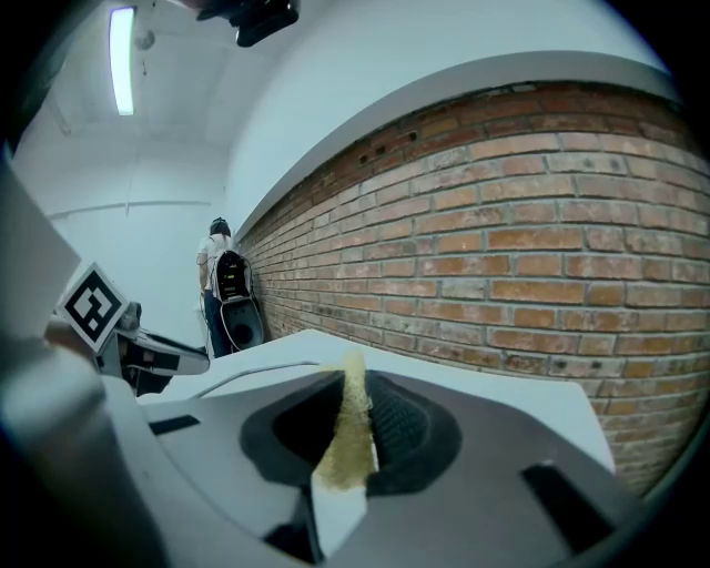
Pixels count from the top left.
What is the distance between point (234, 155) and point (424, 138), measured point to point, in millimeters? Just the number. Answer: 2353
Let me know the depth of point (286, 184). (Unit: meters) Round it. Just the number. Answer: 0.72
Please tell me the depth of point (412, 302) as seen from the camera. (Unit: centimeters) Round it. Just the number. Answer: 48
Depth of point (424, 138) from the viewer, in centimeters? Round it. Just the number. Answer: 37
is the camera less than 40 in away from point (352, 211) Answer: Yes.
